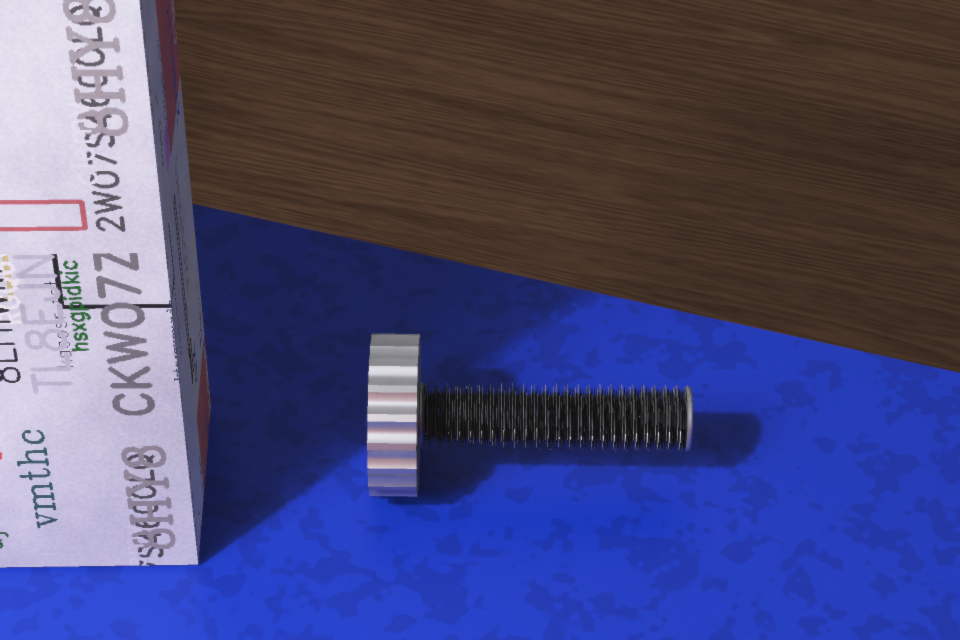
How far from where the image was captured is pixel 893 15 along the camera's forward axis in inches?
84.66

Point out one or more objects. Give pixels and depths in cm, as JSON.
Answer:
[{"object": "bolt", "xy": [499, 416], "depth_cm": 56.0}]

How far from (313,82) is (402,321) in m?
1.471

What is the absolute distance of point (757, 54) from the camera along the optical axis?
2.105 metres

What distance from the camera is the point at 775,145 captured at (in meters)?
2.010

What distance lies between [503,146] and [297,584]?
1471 millimetres

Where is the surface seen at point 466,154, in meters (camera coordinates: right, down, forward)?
(-0.011, -0.137, 1.998)

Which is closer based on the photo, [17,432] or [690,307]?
[17,432]

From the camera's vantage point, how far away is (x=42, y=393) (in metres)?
0.516

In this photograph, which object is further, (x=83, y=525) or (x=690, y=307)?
(x=690, y=307)

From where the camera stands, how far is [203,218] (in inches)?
25.47

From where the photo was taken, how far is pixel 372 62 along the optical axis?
2.091 meters

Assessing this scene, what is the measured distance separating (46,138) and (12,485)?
3.90 inches

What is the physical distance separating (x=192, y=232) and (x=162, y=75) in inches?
2.68

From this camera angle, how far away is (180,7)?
2.150m

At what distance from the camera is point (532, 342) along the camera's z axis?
61.2cm

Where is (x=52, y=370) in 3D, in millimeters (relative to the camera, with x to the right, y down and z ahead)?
(-91, 11, 512)

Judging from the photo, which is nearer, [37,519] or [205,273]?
[37,519]
